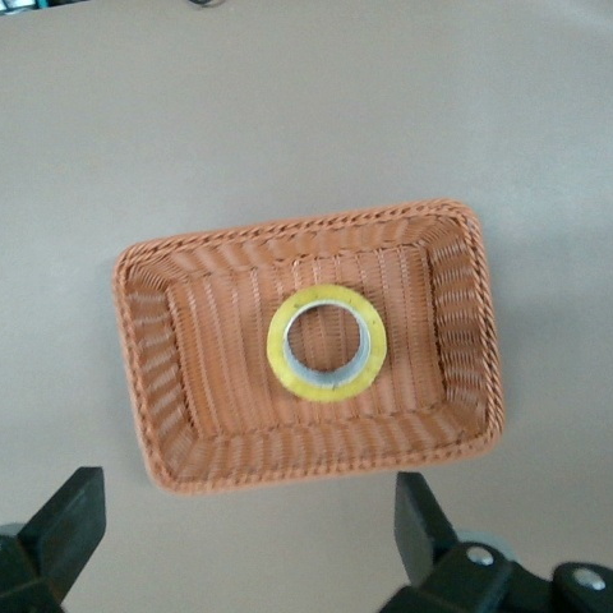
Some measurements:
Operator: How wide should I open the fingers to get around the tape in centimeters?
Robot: 11.3
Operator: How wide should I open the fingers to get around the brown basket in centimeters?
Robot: 24.4
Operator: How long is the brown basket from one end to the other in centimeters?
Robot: 34.4
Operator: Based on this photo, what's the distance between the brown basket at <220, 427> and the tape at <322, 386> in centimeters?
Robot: 12.8
